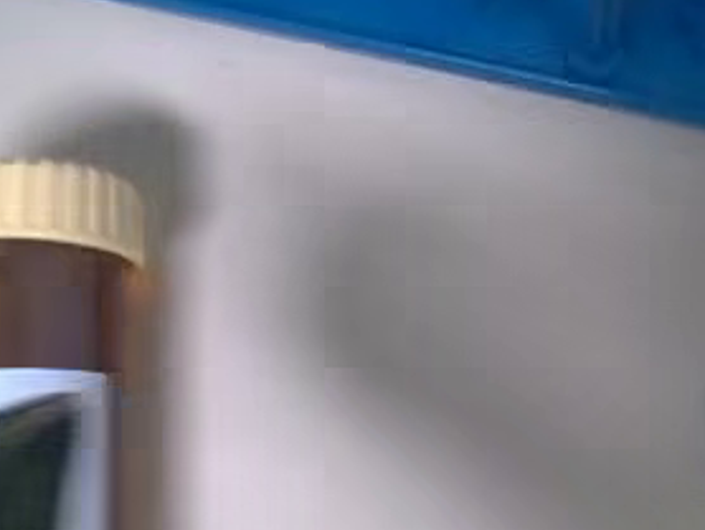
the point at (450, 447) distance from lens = 0.15 m
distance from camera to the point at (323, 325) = 0.16 m
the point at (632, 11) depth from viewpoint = 0.16 m
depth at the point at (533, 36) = 0.16 m
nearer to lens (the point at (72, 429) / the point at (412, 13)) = the point at (72, 429)
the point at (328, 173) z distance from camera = 0.17 m
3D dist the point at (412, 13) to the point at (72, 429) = 0.10 m
